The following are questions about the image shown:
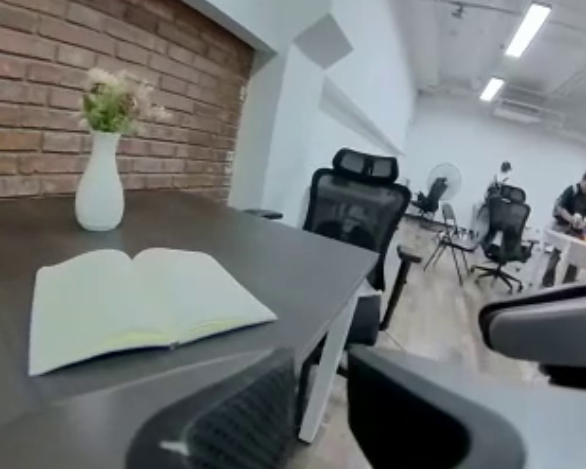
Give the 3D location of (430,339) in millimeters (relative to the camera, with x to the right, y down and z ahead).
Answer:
(875, 696, 1677)

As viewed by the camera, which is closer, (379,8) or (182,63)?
(182,63)

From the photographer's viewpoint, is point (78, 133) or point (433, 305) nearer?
point (78, 133)

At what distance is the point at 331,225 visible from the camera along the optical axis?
1403 millimetres

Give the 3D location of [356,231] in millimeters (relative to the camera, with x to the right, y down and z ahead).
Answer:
(307, -12, 1356)

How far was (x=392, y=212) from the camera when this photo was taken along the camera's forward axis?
4.320 feet

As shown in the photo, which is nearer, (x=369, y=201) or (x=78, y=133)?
(x=78, y=133)

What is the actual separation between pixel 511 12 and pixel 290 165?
3151 mm

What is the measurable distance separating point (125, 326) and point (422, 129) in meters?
5.445

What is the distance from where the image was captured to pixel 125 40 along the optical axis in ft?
2.284

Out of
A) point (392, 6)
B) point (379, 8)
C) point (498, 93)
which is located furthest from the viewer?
point (498, 93)

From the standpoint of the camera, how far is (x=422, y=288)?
2474 millimetres

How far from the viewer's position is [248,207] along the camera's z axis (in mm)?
1346

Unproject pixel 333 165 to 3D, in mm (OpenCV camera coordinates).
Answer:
(213, -366, 1465)

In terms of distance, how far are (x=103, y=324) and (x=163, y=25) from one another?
96.8cm

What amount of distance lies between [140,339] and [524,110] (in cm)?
601.7

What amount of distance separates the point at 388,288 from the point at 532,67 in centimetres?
413.0

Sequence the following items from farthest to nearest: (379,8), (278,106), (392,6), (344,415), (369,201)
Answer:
1. (392,6)
2. (379,8)
3. (369,201)
4. (278,106)
5. (344,415)

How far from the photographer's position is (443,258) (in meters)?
3.666

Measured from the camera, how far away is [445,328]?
6.029 feet

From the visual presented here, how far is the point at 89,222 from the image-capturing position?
20.51 inches

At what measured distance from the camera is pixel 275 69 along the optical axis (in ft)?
3.844

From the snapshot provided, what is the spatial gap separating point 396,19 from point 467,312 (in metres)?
3.228
